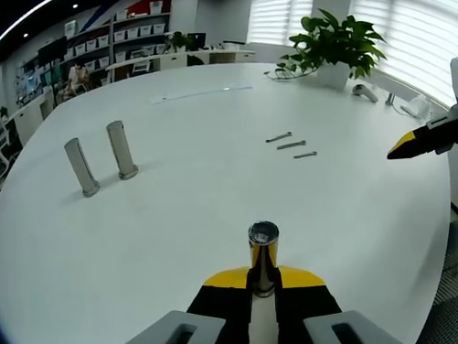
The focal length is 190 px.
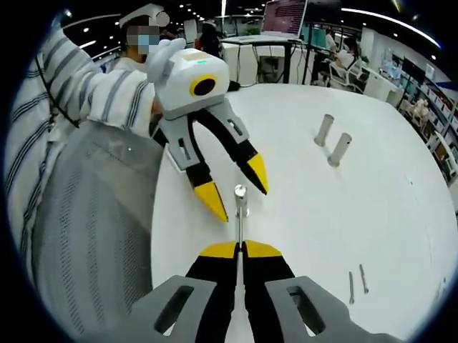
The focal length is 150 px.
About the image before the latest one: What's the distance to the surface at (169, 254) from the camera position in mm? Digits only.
135

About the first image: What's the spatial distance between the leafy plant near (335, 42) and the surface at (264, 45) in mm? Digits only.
3144

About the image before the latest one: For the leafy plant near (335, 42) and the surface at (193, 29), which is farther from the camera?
surface at (193, 29)

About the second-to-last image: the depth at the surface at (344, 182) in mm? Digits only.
201

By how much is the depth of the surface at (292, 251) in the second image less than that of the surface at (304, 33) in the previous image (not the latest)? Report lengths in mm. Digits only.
2123

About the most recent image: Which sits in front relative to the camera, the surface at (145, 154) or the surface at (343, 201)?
surface at (343, 201)

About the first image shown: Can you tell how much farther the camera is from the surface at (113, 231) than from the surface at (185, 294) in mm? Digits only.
37

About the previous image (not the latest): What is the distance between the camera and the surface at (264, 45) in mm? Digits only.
3039

